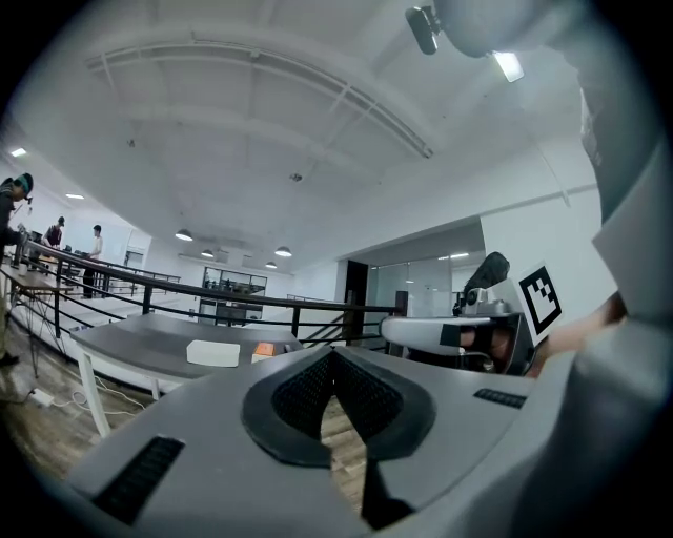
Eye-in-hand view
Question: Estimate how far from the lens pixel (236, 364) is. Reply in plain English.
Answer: Pixel (236, 364) lies at roughly 54.3 centimetres from the camera.

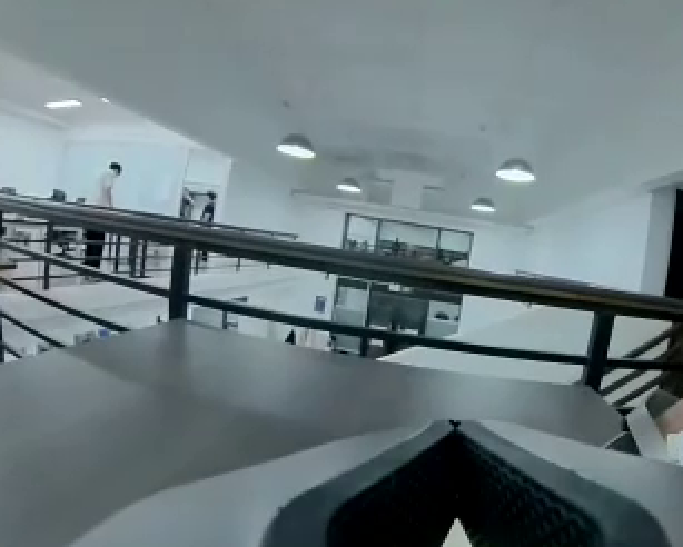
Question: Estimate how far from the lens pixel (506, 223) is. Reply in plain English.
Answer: Pixel (506, 223) lies at roughly 597.6 centimetres from the camera.

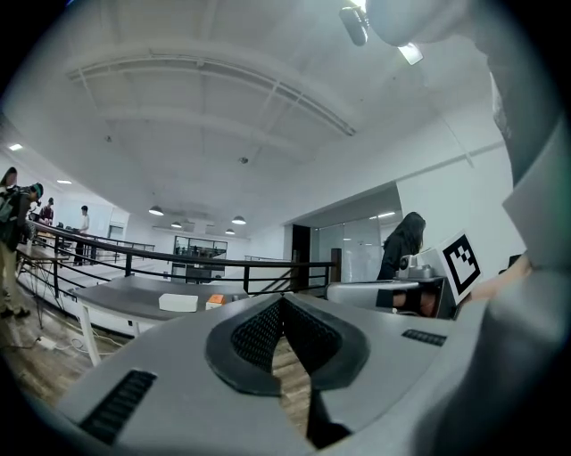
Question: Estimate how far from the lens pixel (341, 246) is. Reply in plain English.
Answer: Pixel (341, 246) lies at roughly 449.3 centimetres from the camera.

